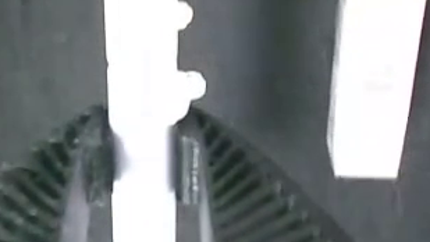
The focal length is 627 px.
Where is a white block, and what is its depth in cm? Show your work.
Position in the image: (379, 52)
Edges: (334, 50), (417, 57)
Apparent size = √((417 - 334)² + (57 - 50)²) = 83 px
Real size ≈ 1.9 cm
Distance = focal length × real size / apparent size = 627 × 1.9 / 83 = 14.4 cm
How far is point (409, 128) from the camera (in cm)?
17.2
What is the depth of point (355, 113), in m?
0.154
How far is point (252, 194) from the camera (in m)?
0.105
